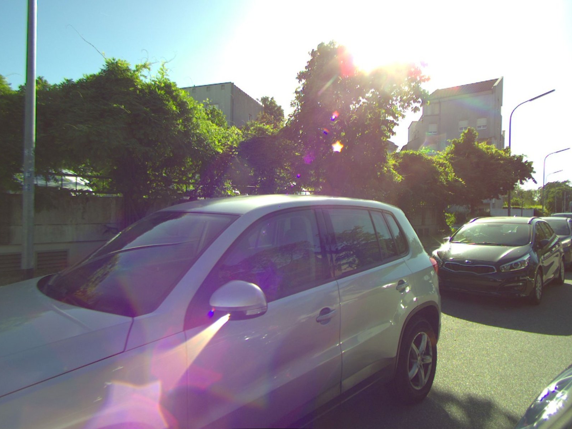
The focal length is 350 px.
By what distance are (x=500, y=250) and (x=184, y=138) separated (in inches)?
270

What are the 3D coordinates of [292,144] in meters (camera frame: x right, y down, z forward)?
(0.20, -2.12, 11.18)

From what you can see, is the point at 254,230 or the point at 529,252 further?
the point at 529,252

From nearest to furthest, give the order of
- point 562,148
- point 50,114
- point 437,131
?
point 50,114, point 562,148, point 437,131

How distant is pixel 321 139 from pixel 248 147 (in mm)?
2582

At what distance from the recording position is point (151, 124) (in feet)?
24.6

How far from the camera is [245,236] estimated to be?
3113 mm

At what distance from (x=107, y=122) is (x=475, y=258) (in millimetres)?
7315

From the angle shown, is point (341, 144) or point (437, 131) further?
point (437, 131)

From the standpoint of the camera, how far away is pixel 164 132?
7.73 m

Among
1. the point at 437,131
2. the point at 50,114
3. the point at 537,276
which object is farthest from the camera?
the point at 437,131

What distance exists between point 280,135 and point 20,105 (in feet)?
24.0

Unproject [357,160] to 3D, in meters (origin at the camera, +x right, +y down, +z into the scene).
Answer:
(2.45, -1.80, 12.38)

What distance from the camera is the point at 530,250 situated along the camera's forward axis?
633 cm

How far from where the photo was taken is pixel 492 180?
68.7ft

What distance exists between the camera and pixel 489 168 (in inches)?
848

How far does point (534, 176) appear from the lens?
21566 mm

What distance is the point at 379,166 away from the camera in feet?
42.3

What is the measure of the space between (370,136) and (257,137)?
3.87m

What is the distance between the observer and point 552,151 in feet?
140

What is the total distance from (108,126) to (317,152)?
268 inches

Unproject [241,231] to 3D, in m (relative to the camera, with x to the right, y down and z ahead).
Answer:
(-0.35, 0.13, 2.82)
